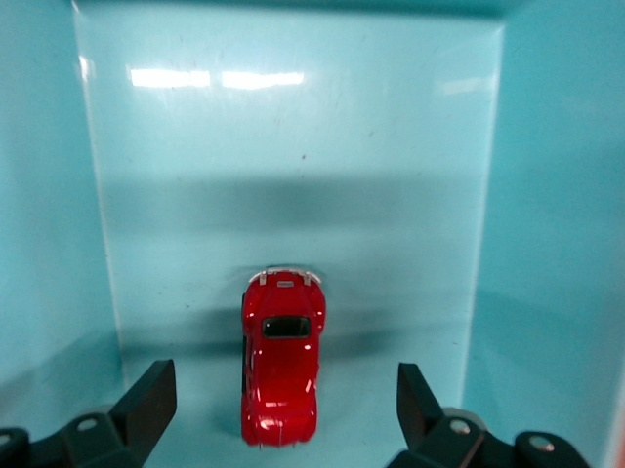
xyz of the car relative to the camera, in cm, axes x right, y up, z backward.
[-1.5, -3.8, -18.7]
